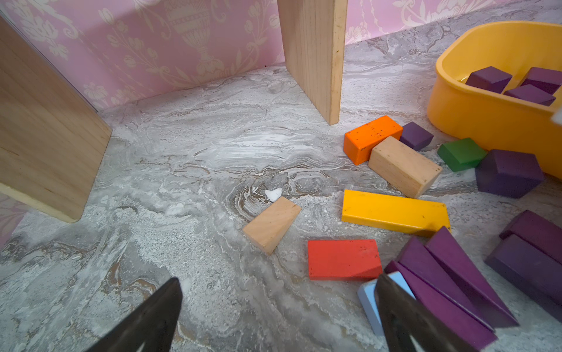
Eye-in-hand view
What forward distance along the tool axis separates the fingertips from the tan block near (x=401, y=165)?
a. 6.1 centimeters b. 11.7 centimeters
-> b
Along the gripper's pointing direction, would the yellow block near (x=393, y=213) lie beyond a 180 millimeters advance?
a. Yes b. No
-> b
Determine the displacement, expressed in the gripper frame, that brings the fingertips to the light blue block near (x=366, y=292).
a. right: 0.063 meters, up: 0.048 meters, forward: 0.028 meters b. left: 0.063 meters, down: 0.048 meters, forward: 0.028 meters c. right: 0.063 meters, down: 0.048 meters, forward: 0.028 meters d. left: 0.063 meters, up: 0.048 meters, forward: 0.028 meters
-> c
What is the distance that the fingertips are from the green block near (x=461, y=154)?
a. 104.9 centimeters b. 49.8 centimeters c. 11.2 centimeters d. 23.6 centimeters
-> d
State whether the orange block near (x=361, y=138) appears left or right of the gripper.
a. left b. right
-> b
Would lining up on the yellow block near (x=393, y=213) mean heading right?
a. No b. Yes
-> b
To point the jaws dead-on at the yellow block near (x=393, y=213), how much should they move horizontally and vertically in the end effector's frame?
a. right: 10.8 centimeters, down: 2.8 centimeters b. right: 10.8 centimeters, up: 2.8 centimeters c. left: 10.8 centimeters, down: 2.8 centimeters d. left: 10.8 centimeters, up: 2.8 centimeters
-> a
